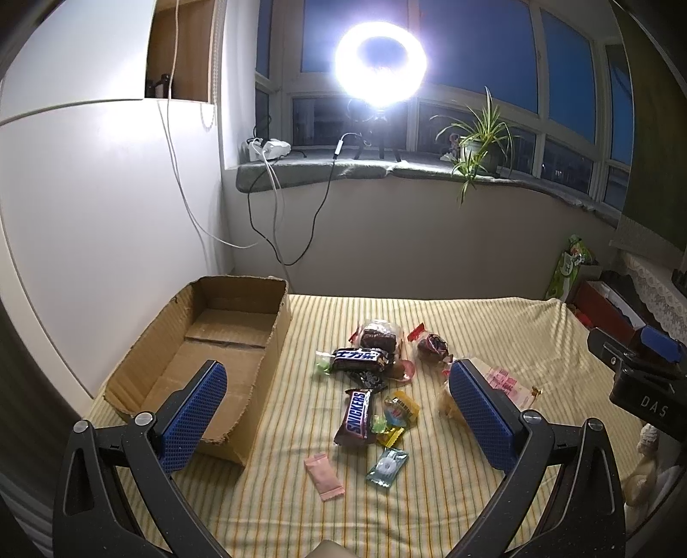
i need the depth for the striped cloth near column 430, row 494
Round it.
Approximately 18 cm.
Camera-to-cardboard box near column 206, row 344 range? Round it.
Approximately 34 cm.
Length of the straight line joining the cardboard box near column 206, row 344 and the wrapped chocolate cake near column 378, row 335? Round it.
Approximately 24 cm.
Give me the depth of the wrapped chocolate cake near column 378, row 335. Round it.
Approximately 34 cm.
Tell me which of the surface at column 363, row 71 and the teal wrapped candy near column 387, row 466 is more distant from the lens.
The surface at column 363, row 71.
Is it the case that the pink sachet near column 324, row 470 lies farther from the camera than the surface at column 229, row 226? Return a boolean.
False
From the camera's point of view, is the surface at column 188, row 294 more than 93 cm away? Return a boolean.
False
depth of the surface at column 545, row 291
Round it.
Approximately 82 cm.
